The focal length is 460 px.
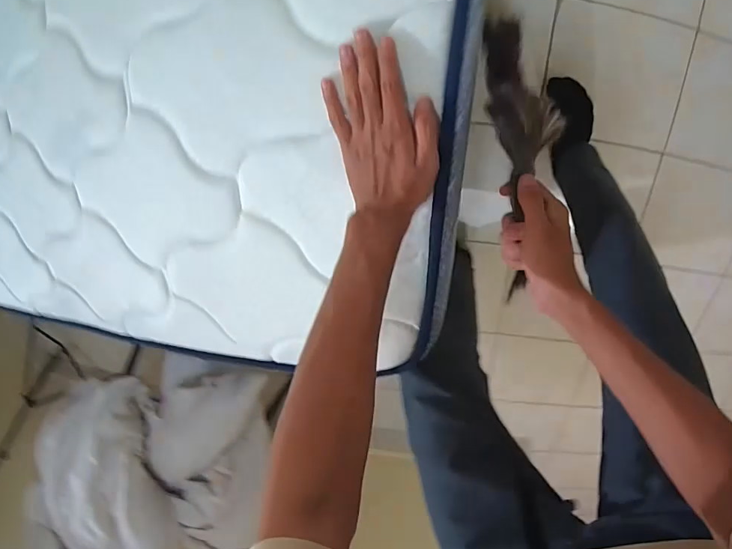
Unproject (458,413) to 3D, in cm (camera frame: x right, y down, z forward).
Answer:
(12.3, 19.2, 60.5)

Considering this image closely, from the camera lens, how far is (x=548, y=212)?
416 millimetres

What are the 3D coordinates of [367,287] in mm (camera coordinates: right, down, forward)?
(2, 11, 384)

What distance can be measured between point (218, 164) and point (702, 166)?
102.3 centimetres

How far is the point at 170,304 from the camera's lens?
67.6 centimetres

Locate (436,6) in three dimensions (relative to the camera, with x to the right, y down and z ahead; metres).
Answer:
(0.047, -0.237, 0.355)

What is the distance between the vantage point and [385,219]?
42.3 centimetres

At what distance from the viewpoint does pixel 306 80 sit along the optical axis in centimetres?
42.0

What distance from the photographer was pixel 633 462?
14.81 inches

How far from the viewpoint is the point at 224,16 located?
404 millimetres

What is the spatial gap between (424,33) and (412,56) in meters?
0.024

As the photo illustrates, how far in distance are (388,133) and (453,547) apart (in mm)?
457

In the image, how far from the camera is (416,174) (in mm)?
413

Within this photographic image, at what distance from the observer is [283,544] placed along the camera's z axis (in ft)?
0.768

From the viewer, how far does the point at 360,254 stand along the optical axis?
0.405m
